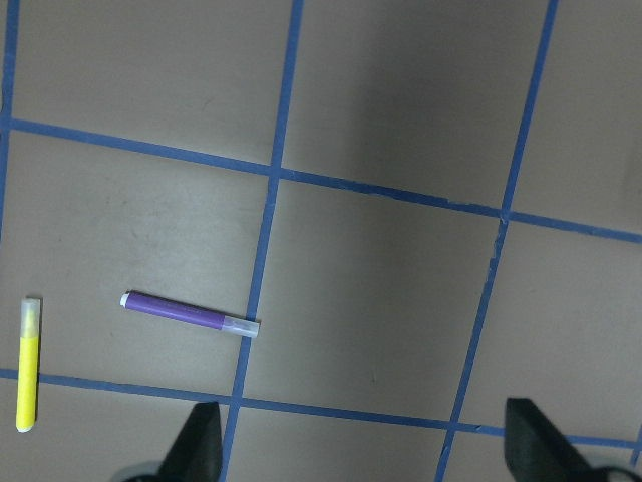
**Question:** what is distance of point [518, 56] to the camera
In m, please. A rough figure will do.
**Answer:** 0.46 metres

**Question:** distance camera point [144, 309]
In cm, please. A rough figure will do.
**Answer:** 45 centimetres

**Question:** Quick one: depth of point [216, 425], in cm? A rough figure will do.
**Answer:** 14 centimetres

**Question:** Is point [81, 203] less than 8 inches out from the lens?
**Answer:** no

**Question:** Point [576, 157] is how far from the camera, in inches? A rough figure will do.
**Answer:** 19 inches

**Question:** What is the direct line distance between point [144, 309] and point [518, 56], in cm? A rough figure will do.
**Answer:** 44 centimetres

